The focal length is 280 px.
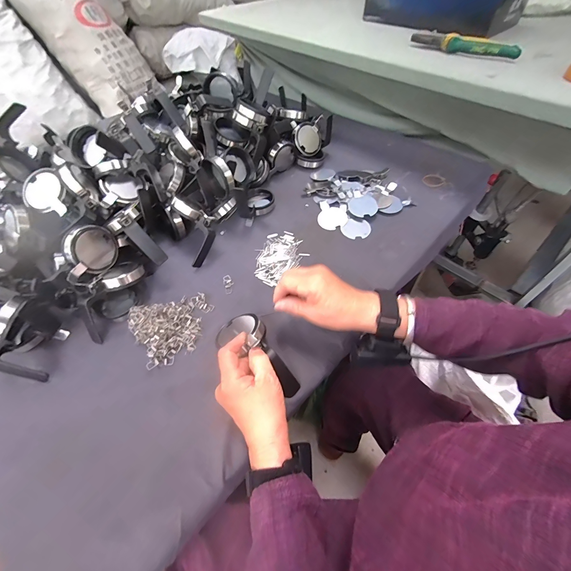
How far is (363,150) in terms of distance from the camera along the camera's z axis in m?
0.694

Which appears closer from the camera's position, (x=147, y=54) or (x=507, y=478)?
(x=507, y=478)

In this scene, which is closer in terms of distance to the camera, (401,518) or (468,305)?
(401,518)

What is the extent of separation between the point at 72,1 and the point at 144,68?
398 millimetres

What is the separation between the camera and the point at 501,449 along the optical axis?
24.0 centimetres

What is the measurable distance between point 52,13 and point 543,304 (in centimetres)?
252.6

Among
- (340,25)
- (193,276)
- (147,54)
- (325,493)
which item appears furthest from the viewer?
(147,54)

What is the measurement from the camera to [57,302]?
1.346 ft

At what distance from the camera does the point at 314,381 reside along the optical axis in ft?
1.244

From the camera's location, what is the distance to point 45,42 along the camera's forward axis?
1564 mm

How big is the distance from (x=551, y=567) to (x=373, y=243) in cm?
41.9

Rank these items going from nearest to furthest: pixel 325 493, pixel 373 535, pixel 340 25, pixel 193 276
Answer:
pixel 373 535 → pixel 193 276 → pixel 325 493 → pixel 340 25

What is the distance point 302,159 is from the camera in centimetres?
64.6

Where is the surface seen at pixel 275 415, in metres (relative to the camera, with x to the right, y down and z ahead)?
(-0.011, 0.138, 0.299)

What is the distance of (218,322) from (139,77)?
2.046 m

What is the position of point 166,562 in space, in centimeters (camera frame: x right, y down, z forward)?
(-12.0, 27.8, 28.4)

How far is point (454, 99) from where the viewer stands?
1.681ft

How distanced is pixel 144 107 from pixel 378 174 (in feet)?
1.588

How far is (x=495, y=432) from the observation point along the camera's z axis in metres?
0.255

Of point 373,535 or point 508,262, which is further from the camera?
point 508,262

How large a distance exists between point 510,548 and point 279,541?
171 millimetres

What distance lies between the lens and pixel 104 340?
1.377ft

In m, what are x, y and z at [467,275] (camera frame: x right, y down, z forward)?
(0.560, -0.032, 0.871)
